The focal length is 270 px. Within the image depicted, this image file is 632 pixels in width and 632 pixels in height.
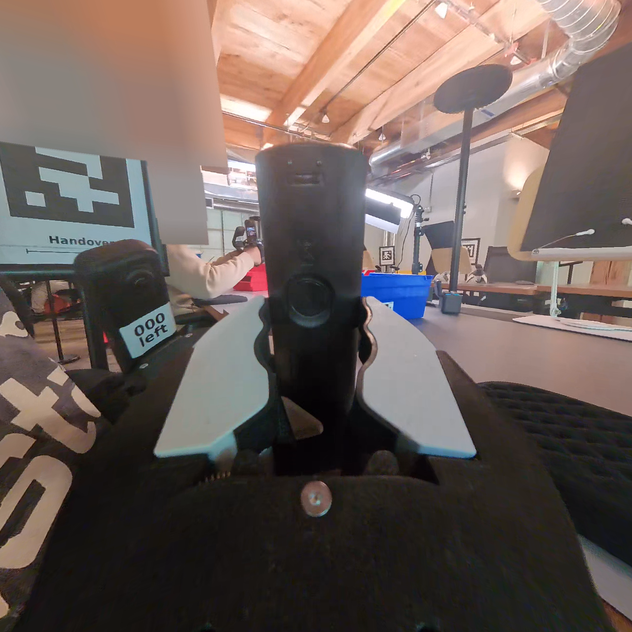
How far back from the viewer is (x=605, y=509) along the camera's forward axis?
0.119 metres

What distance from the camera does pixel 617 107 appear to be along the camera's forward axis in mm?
541

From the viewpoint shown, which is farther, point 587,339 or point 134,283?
point 587,339

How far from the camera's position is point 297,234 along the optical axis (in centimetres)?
10.5

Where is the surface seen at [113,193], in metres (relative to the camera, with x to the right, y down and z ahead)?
(-0.352, -0.213, 0.460)

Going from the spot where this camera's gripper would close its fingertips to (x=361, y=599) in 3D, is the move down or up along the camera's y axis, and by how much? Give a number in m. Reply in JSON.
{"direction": "down", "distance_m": 0.050}

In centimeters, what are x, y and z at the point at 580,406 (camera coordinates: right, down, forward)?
(20.3, 6.9, 20.3)

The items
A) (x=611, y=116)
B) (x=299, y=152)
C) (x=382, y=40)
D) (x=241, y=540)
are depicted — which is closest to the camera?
(x=241, y=540)

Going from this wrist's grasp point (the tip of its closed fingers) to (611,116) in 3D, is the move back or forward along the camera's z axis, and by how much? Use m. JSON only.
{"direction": "forward", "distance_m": 0.401}

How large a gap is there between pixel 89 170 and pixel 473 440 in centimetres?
61.4

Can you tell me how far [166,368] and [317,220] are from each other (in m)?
0.074

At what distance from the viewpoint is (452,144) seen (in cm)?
416.2

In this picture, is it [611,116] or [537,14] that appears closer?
[611,116]

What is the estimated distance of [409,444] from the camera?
64 millimetres

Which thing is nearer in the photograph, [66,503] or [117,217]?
[66,503]

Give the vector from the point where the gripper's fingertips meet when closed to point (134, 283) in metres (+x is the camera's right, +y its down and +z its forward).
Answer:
(-0.118, -0.013, 0.029)

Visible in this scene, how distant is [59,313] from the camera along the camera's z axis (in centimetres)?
347.8

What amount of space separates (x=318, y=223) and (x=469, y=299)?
2.325 m

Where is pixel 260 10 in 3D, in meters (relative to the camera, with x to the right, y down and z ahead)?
(-0.573, -3.152, 2.737)

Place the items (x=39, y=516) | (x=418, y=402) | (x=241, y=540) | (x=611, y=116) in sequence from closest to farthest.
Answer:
(x=241, y=540), (x=418, y=402), (x=39, y=516), (x=611, y=116)

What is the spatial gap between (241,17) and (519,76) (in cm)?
297.0

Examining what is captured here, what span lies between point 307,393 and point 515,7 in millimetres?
4235

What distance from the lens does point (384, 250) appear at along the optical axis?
429.2cm

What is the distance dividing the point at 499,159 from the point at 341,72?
291.6 cm

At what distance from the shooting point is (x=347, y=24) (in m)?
2.704

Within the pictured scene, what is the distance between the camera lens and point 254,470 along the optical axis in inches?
2.25

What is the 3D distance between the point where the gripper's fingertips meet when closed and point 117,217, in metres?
0.503
